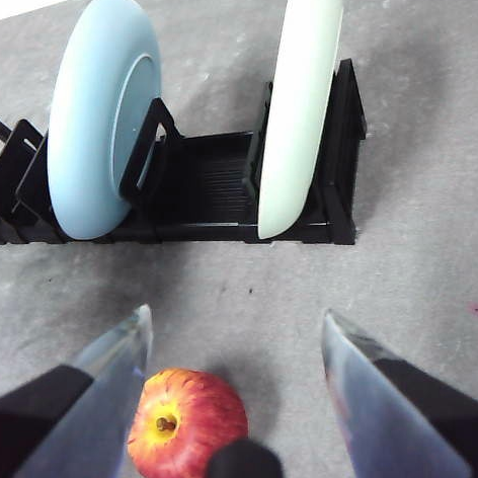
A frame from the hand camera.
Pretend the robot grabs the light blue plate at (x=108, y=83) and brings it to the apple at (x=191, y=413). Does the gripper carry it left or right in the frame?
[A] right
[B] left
A
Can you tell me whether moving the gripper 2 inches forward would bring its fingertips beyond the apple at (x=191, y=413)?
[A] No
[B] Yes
A
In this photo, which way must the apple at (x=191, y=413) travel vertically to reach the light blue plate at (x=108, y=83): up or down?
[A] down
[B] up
B
